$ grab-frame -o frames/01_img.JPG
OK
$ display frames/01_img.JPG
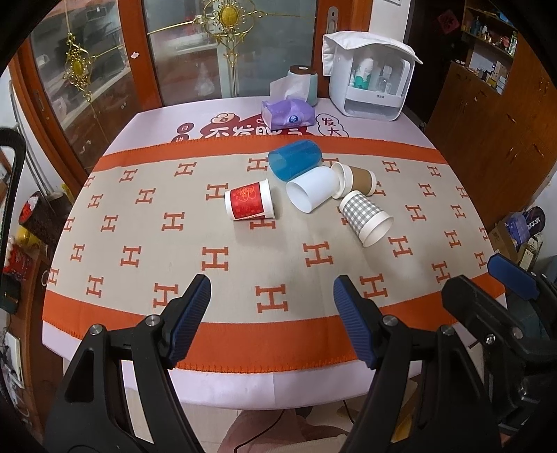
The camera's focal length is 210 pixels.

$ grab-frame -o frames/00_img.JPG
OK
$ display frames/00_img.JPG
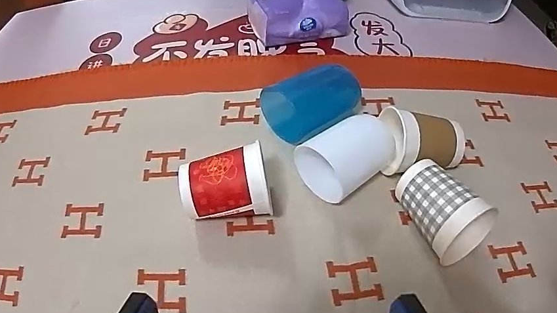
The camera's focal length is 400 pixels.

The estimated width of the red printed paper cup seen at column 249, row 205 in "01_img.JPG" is 3 inches.
